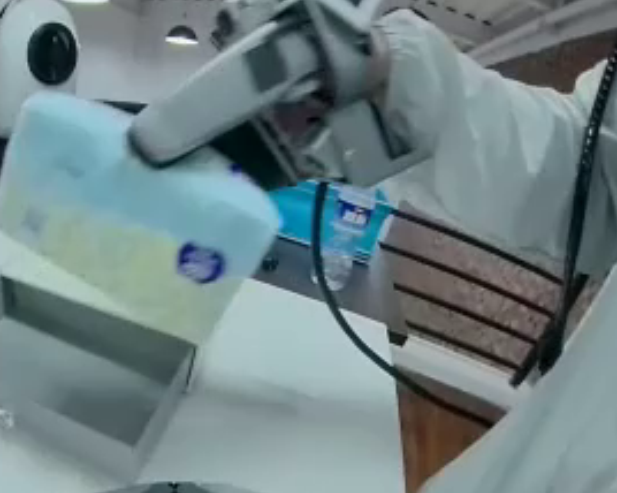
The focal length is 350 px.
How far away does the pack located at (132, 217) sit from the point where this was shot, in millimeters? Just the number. 143
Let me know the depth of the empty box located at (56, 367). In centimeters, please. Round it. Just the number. 26
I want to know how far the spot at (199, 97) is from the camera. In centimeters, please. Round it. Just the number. 14
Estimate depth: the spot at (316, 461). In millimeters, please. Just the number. 296
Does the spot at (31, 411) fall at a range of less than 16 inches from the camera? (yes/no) yes
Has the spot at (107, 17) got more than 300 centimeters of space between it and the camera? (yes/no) yes
